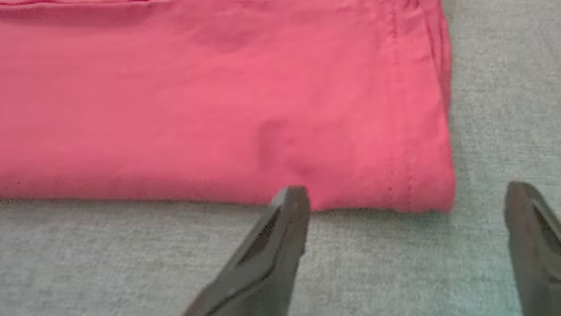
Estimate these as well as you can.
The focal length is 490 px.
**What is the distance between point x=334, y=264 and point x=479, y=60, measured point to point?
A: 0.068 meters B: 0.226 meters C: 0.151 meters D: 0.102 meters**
D

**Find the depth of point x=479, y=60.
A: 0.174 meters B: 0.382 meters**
A

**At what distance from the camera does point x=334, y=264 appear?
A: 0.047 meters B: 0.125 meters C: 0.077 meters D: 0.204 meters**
B

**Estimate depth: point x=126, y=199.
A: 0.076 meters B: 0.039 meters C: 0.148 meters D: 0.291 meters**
C

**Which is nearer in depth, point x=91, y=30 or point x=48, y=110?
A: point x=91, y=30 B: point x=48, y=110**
B

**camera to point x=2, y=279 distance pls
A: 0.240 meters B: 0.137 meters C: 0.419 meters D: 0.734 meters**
B

